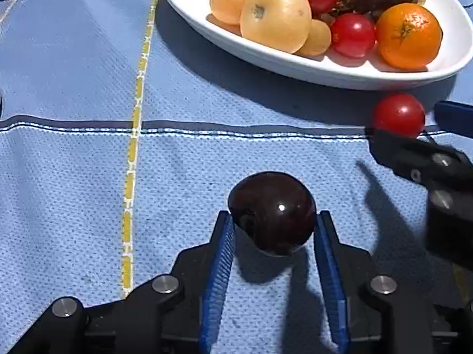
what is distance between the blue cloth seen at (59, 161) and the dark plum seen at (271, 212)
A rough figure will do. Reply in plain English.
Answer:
12 centimetres
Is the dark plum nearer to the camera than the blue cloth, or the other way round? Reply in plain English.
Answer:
Pretty sure it's the dark plum.
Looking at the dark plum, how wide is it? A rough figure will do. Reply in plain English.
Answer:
Roughly 3 centimetres.
